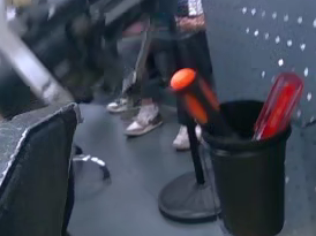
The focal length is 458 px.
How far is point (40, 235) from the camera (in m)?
0.08
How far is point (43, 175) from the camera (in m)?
0.08
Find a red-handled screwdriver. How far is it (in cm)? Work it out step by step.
Location: (277, 106)
Edges: (264, 139), (294, 74)
Size in the image = sqrt((294 - 264)**2 + (139 - 74)**2) = 72 px
Physical size ~ 6.0 cm
Depth = focal length * physical size / size in the image = 458 * 6.0 / 72 = 38.2 cm
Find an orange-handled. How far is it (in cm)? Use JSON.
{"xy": [196, 96], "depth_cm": 38.3}
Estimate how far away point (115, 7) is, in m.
0.23
